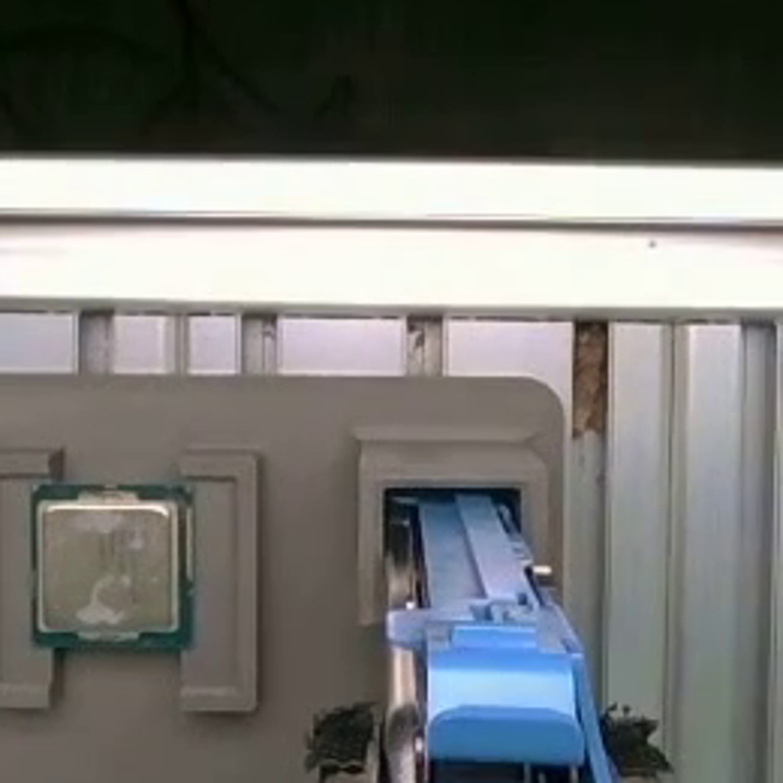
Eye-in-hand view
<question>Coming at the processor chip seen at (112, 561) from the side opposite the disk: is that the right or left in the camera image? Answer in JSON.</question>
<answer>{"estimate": "left"}</answer>
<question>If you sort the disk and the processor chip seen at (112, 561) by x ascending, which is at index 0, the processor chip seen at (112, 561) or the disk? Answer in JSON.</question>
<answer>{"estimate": "the processor chip"}</answer>
